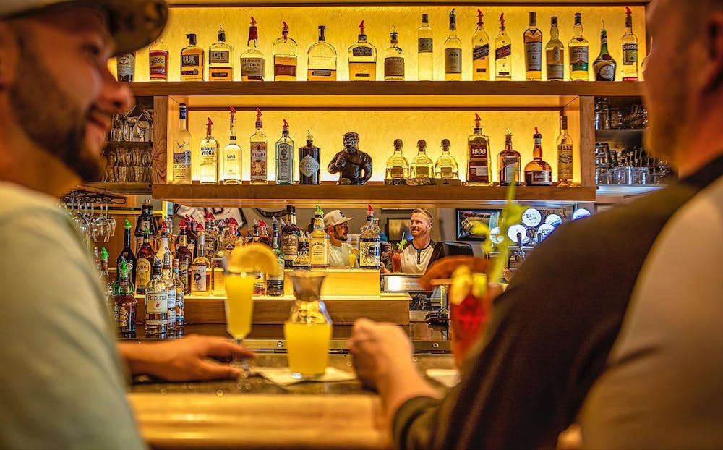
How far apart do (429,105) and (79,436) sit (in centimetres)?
291

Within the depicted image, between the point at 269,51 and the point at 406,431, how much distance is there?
272 cm

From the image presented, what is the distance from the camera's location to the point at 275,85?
9.41 ft

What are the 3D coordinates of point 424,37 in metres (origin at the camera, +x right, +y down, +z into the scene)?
(0.31, -0.92, 3.03)

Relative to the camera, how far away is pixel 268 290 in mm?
2926

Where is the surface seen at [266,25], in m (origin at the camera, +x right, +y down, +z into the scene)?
(-0.51, -1.06, 3.29)

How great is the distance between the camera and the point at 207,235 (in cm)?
317

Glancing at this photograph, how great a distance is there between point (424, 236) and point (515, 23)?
4.44 ft

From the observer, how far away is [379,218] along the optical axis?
4602mm

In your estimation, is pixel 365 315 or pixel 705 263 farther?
pixel 365 315

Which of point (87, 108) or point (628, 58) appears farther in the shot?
point (628, 58)

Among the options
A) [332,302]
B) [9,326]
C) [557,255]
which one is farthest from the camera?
[332,302]

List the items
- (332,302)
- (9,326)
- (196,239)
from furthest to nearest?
(196,239)
(332,302)
(9,326)

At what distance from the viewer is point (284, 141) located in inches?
117

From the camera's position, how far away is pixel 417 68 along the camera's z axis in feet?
10.6

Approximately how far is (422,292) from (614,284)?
2408mm

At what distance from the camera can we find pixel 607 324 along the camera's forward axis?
0.76 metres

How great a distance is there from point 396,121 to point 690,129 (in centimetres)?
261

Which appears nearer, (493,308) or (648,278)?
(648,278)

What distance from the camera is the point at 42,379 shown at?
0.45 meters

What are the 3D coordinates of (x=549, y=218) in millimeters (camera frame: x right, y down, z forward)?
(1500, -49, 4930)

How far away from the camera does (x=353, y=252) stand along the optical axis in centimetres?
323

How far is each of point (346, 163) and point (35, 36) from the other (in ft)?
7.40
